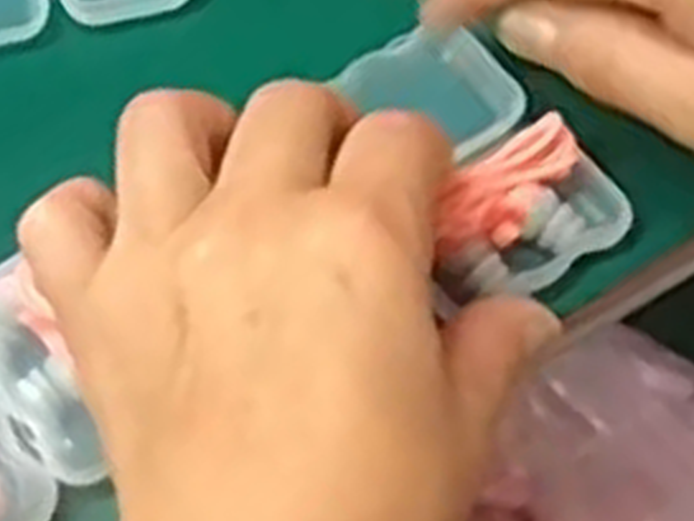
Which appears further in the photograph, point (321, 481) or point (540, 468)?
point (540, 468)

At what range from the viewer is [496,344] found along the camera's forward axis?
338mm

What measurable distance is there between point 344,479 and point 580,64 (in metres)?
0.121

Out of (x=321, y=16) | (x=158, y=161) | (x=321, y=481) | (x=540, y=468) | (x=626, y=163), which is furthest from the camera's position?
(x=540, y=468)

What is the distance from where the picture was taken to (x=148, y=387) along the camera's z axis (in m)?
0.298

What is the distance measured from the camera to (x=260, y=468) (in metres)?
0.280

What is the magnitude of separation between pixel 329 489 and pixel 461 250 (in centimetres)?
9.8

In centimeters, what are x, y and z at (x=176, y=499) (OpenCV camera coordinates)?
(-3.1, 4.3, 28.3)

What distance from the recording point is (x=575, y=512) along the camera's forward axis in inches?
33.48

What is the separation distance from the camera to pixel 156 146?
1.049 ft

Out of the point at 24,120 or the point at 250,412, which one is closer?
the point at 250,412

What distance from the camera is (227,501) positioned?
0.915 feet

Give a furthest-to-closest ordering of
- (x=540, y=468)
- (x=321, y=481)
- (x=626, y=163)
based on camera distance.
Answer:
(x=540, y=468) → (x=626, y=163) → (x=321, y=481)

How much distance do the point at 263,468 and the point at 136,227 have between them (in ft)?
0.205

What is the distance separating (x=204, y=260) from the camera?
11.84 inches

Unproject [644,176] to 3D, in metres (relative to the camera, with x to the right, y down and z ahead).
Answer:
(0.070, -0.020, 0.377)

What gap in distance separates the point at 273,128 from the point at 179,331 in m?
0.049

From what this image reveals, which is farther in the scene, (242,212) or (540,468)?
(540,468)

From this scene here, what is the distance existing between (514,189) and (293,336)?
0.323 ft

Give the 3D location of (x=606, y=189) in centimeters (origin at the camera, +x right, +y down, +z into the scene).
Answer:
(6.2, -1.7, 38.0)

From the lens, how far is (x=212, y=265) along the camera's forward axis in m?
0.300

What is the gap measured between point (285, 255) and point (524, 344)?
75mm

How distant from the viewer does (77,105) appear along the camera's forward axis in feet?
1.341
